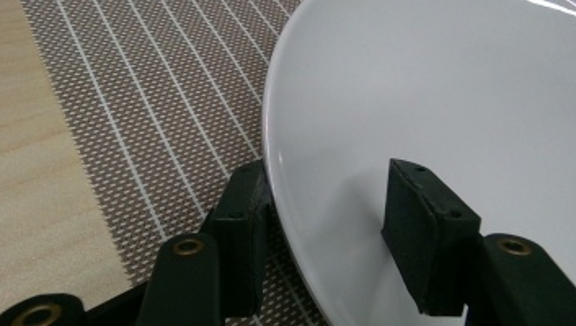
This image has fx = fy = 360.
larger camera distance the surface at (x=336, y=206) or the surface at (x=49, y=54): The surface at (x=49, y=54).
farther target (the surface at (x=374, y=277), the surface at (x=163, y=274)): The surface at (x=374, y=277).
the surface at (x=49, y=54) → the surface at (x=333, y=142) length: 107mm.
the surface at (x=372, y=211) distance to camera: 107mm.
